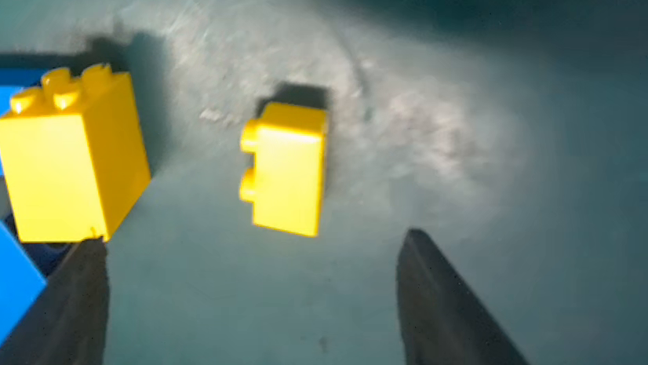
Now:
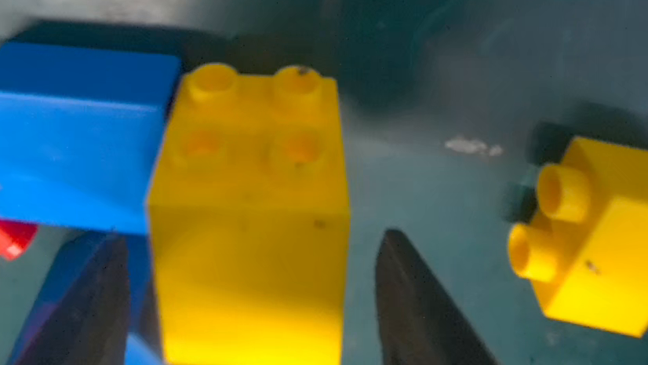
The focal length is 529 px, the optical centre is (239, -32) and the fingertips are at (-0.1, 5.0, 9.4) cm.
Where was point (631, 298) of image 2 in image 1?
[298, 205]
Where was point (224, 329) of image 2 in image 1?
[39, 208]
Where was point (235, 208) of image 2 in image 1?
[34, 123]
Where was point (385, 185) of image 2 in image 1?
[170, 144]
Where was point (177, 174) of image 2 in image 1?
[13, 112]
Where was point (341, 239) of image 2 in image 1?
[87, 136]
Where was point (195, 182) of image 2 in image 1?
[19, 114]
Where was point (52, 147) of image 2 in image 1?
out of view
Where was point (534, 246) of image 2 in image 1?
[244, 176]
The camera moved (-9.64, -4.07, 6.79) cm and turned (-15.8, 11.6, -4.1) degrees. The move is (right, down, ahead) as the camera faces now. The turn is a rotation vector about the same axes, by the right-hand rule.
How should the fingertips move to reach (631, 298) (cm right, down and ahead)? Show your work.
In image 1: (298, 205)
Lens distortion: small
Corrected for the turn = (298, 205) rotated by (15.8, -11.6, 4.1) degrees = (179, 45)
Shift in x = 179 − 631 = -452 px
Pixels from centre = 179 − 239 = -60 px
Depth = (focal length × move right − pixels from centre × move ahead) ÷ shift = (529 × (-9.64) − (-60) × 6.79) ÷ (-452) = (-5099.56 − (-407.4)) ÷ (-452) = -4692.16 ÷ (-452) = 10.4 cm
Right of the camera ≈ 7.7 cm
Down from the camera ≈ 6.1 cm
Offset = (right, down, depth) − fingertips = (7.7, 6.1, 10.4) − (-0.1, 5.0, 9.4) = (7.8, 1.1, 1.0) cm
Between the fingers? no
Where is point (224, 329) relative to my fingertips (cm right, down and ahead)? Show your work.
In image 1: (39, 208)
Lens distortion: small
Corrected for the turn = (39, 208) rotated by (15.8, -11.6, 4.1) degrees = (-85, 44)
Shift in x = -85 − 224 = -309 px
Pixels from centre = -85 − 239 = -324 px
Depth = (focal length × move right − pixels from centre × move ahead) ÷ shift = (529 × (-9.64) − (-324) × 6.79) ÷ (-309) = (-5099.56 − (-2199.96)) ÷ (-309) = -2899.6 ÷ (-309) = 9.4 cm
Right of the camera ≈ -0.3 cm
Down from the camera ≈ 6.0 cm
Offset = (right, down, depth) − fingertips = (-0.3, 6.0, 9.4) − (-0.1, 5.0, 9.4) = (-0.2, 1.0, 0.0) cm
Between the fingers? yes
